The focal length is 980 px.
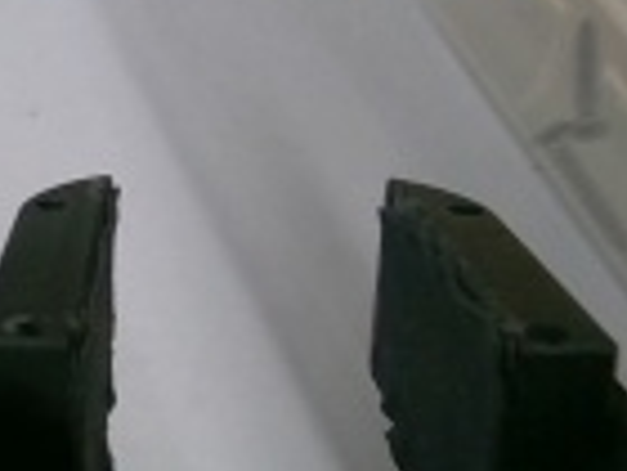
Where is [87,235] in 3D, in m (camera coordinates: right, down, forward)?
(-0.021, 0.000, 0.089)

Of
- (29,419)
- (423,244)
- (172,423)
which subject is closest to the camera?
(29,419)

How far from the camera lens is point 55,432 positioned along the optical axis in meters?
0.07

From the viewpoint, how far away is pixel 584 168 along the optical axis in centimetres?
20.6

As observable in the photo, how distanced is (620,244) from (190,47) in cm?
9.6

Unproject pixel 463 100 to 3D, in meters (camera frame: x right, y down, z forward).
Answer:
(0.030, -0.028, 0.209)

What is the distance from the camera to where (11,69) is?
207mm

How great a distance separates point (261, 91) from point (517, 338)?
14.0 cm

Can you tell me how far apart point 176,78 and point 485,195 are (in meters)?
0.07

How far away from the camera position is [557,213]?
0.20m

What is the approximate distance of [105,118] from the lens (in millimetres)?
204

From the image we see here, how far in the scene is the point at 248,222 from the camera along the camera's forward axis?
0.650ft

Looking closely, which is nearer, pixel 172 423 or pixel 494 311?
pixel 494 311

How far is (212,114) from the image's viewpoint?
20.6 centimetres

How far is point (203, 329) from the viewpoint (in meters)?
0.19

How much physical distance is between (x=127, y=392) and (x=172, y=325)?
0.02 m

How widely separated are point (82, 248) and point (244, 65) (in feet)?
0.43

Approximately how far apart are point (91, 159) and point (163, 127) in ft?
0.05

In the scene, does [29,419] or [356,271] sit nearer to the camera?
[29,419]

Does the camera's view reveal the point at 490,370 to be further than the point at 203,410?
No

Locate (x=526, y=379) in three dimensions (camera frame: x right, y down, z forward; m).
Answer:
(0.015, 0.010, 0.075)

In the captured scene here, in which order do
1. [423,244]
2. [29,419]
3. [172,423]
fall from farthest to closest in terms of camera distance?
1. [172,423]
2. [423,244]
3. [29,419]

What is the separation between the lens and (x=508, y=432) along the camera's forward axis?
76mm
